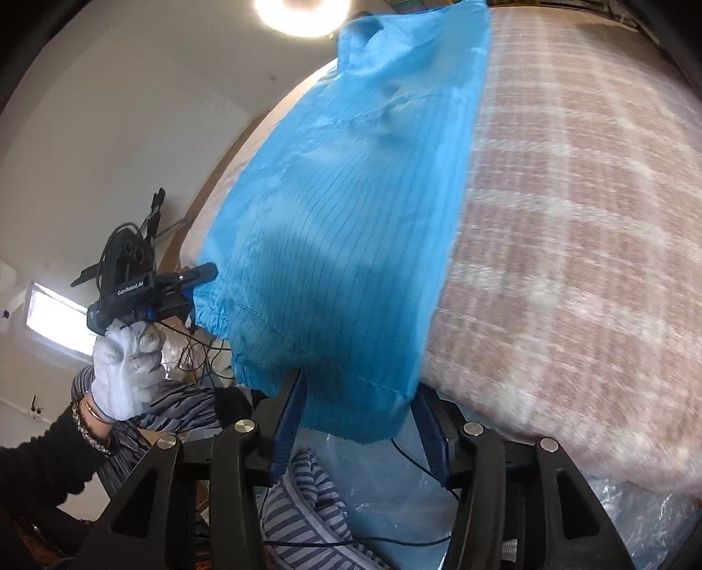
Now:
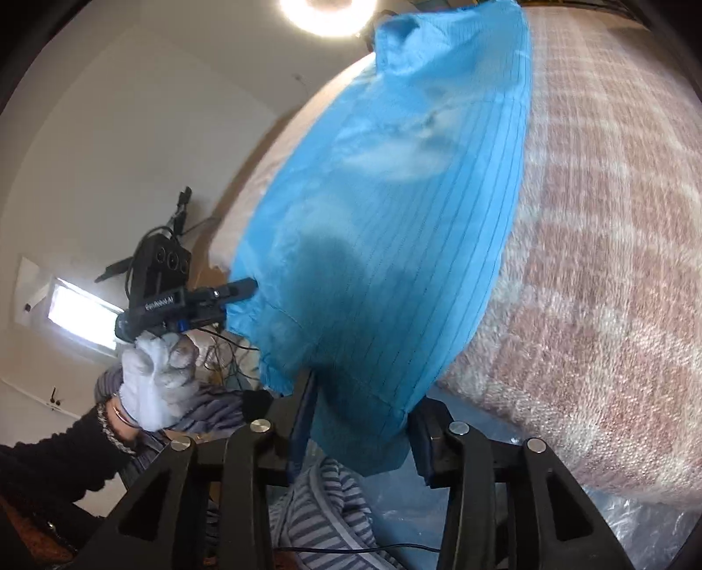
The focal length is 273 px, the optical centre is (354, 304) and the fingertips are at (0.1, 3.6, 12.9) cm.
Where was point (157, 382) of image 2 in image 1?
[127, 368]
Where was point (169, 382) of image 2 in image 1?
[138, 367]
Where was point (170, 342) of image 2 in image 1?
[138, 329]
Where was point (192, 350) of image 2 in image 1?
[159, 337]
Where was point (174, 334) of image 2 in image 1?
[142, 322]
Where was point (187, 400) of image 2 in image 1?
[156, 386]
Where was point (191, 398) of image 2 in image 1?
[159, 384]
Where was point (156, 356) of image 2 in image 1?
[125, 344]
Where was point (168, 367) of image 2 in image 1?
[137, 353]
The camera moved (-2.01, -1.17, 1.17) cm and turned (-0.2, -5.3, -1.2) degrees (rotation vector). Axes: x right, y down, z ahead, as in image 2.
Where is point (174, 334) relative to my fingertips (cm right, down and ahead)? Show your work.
In image 1: (142, 322)
Lens distortion: too large to triangulate
Estimated depth ~ 23.2 cm
Right of the camera ~ -18.3 cm
Down from the camera ~ 3.1 cm
Offset = (right, down, depth) - fingertips = (-18.3, 3.1, 23.2) - (0.1, 3.6, 12.9) = (-18.4, -0.5, 10.3) cm
If I closed now, would that point be between the fingertips? no
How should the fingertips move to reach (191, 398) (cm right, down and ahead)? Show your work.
In image 1: (159, 384)
Lens distortion: too large to triangulate
Estimated depth ~ 26.0 cm
Right of the camera ~ -18.9 cm
Down from the camera ~ 10.9 cm
Offset = (right, down, depth) - fingertips = (-18.9, 10.9, 26.0) - (0.1, 3.6, 12.9) = (-19.0, 7.3, 13.1) cm
If I closed now, would that point be between the fingertips? no
